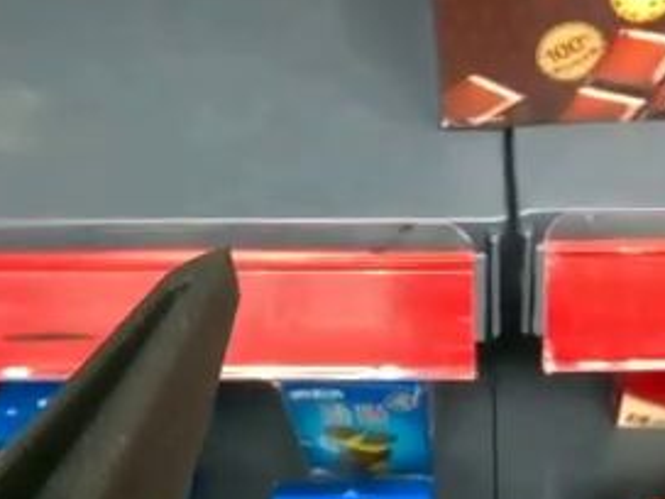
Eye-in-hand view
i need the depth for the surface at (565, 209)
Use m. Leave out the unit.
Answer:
0.224
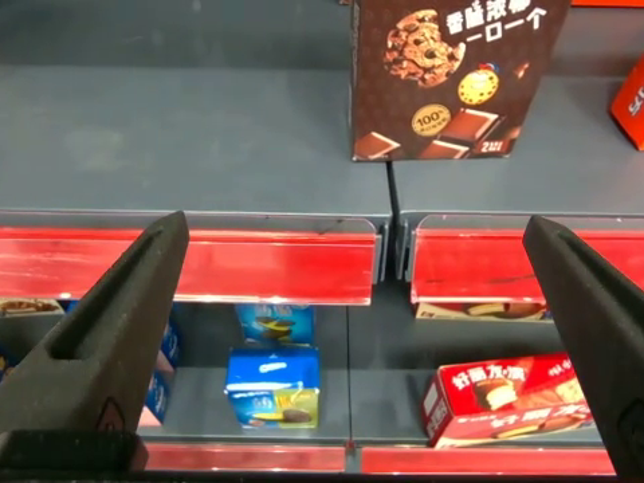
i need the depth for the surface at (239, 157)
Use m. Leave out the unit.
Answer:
0.250
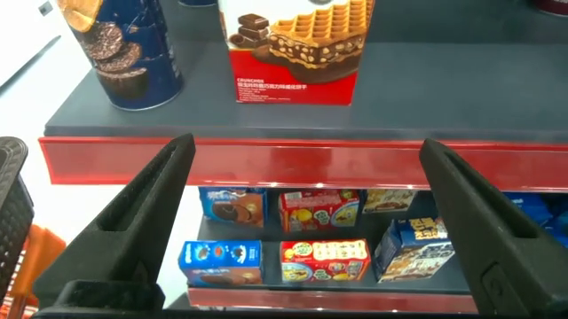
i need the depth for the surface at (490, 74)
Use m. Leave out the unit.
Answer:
0.268
